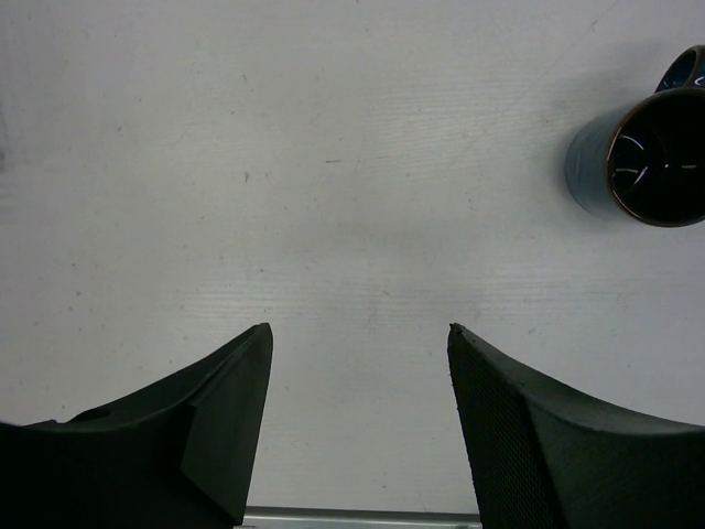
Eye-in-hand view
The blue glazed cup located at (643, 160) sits 9 inches from the gripper's fingertips.
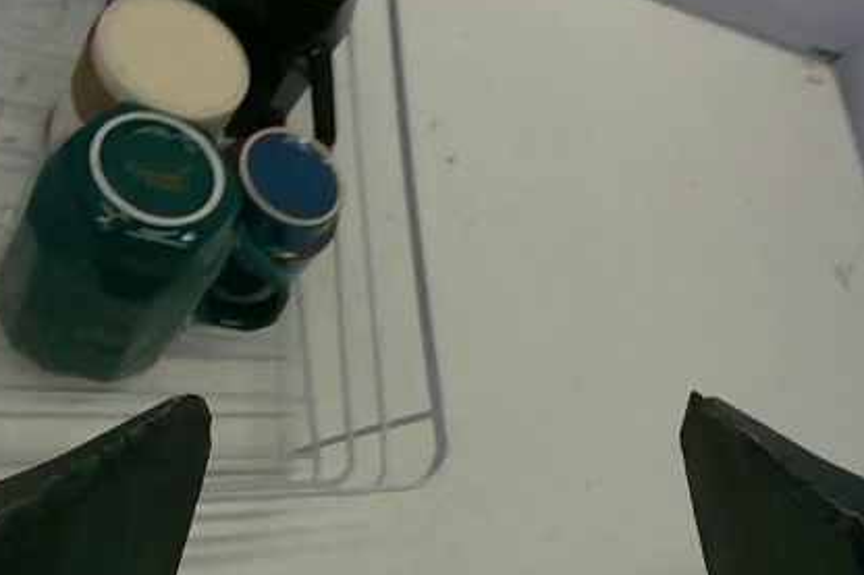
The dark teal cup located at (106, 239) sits 7 inches from the gripper's fingertips.
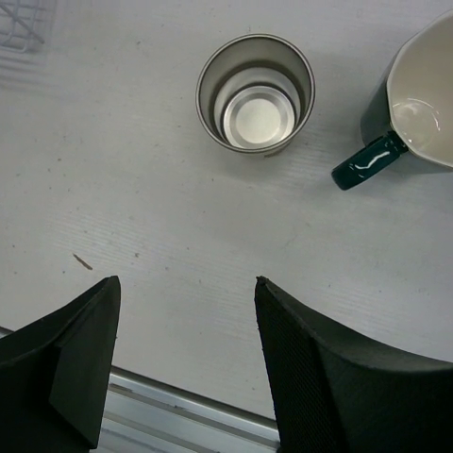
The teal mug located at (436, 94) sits 9 inches from the gripper's fingertips.
